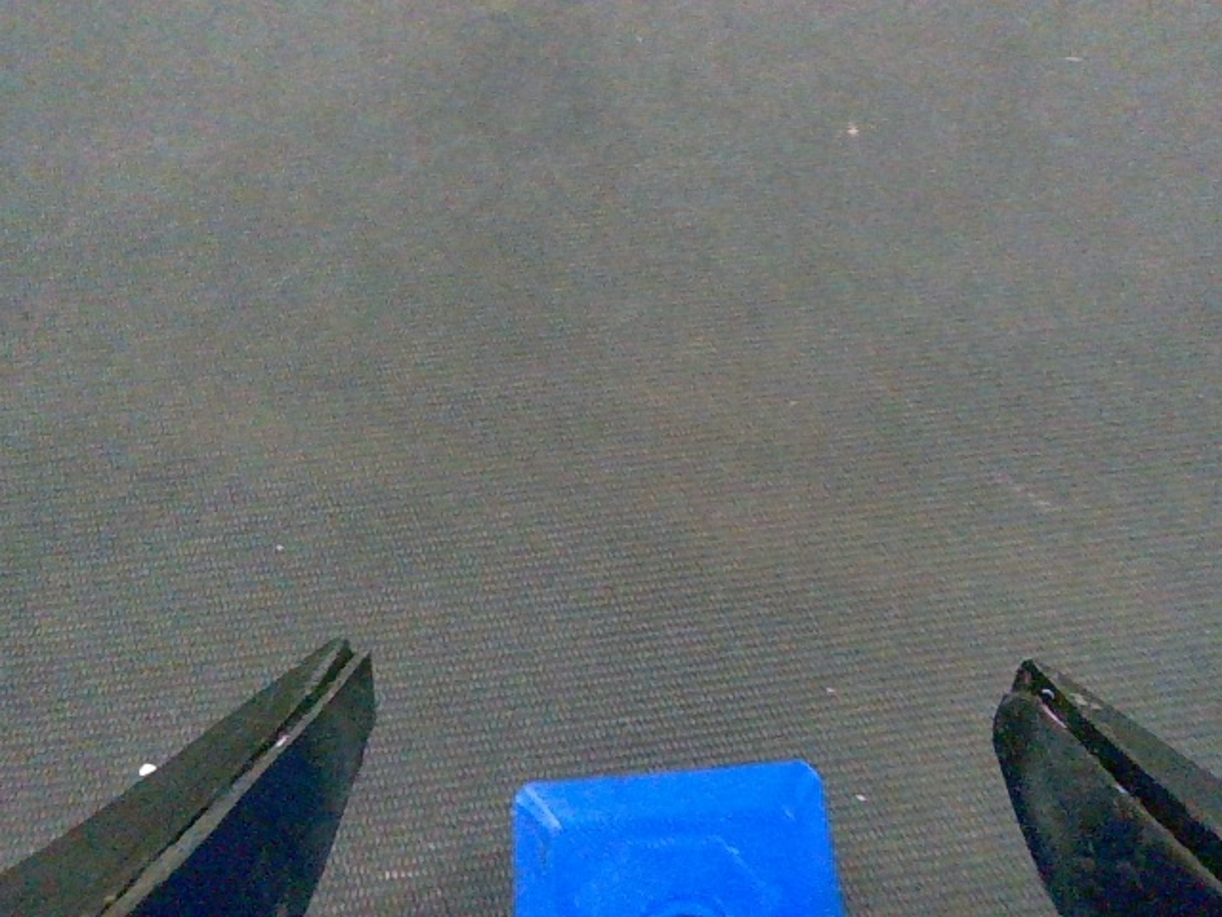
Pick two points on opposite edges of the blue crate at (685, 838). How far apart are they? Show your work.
Real size ≈ 4.3 cm
Opposite edges: (514, 838), (829, 838)
Apparent size = 829 − 514 = 315 px
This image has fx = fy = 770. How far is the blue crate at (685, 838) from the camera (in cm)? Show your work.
Depth = focal length × real size / apparent size = 770 × 4.3 / 315 = 10.5 cm
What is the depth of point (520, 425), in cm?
21.4
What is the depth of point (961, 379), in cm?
22.1
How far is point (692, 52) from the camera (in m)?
0.300
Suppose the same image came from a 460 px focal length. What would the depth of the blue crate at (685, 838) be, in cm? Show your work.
Depth = focal length × real size / apparent size = 460 × 4.3 / 315 = 6.3 cm
